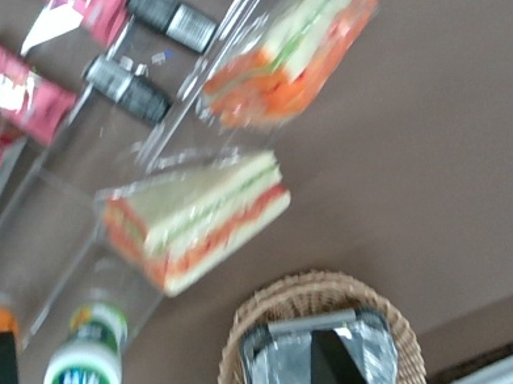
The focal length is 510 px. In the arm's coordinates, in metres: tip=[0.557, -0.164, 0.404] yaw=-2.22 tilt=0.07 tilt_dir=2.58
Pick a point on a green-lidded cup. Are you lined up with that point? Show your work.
Green-lidded cup: pixel (85, 378)
Spot straight below the gripper: (190, 136)
Gap right in the picture ≈ -0.073 m
Gap up in the picture ≈ -0.138 m
Picture right, in the arm's axes = (cos(yaw), sin(yaw)) = (cos(-2.22), sin(-2.22)) = (-0.605, -0.797)
Picture up, in the arm's axes = (-sin(yaw), cos(yaw)) = (0.797, -0.605)
Move = gap right × picture right + gap up × picture up = -0.073 × (-0.605, -0.797) + (-0.138) × (0.797, -0.605) = (-0.066, 0.142) m
Goal = tip + move = (0.557, -0.164) + (-0.066, 0.142) = (0.491, -0.022) m
Length of the move = √((-0.066)² + 0.142²) = 0.157 m
Lined up (within 0.02 m)? 0.157 ≥ 0.02, so no
